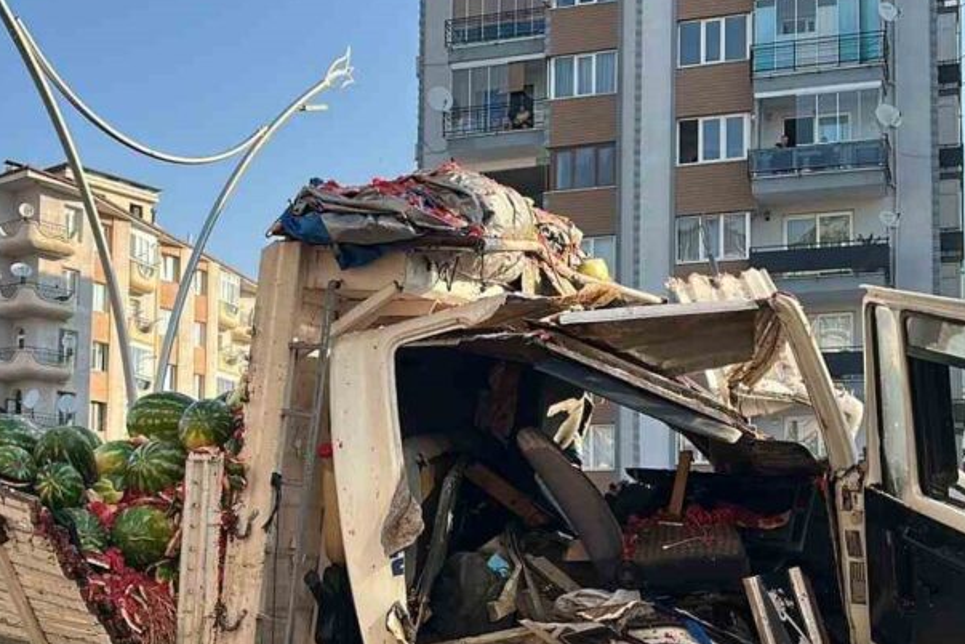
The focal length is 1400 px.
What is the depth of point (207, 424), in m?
5.953
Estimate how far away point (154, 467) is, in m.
6.000
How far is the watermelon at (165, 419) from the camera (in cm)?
640.6
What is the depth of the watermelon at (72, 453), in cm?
636.7
